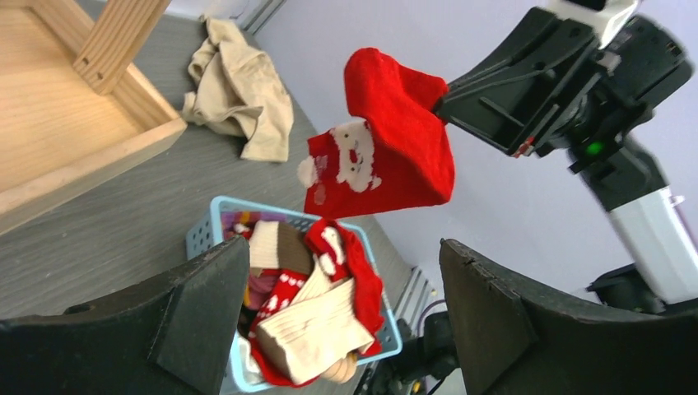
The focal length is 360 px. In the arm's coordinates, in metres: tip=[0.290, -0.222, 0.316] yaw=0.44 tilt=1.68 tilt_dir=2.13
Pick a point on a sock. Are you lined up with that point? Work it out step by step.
Sock: pixel (376, 169)
Going straight down, the gripper lands: below the image
Error right in the image ≈ 0.032 m
Error up in the image ≈ 0.086 m
Image right, in the arm's axes = (cos(yaw), sin(yaw)) = (cos(0.44), sin(0.44)) = (0.905, 0.426)
Image up, in the arm's axes = (-sin(yaw), cos(yaw)) = (-0.426, 0.905)
Move = error right × image right + error up × image up = 0.032 × (0.905, 0.426) + 0.086 × (-0.426, 0.905) = (-0.008, 0.091) m
Target = tip + move = (0.290, -0.222) + (-0.008, 0.091) = (0.282, -0.131) m
Distance to move = √((-0.008)² + 0.091²) = 0.091 m
Lined up (within 0.02 m)? 0.091 ≥ 0.02, so no
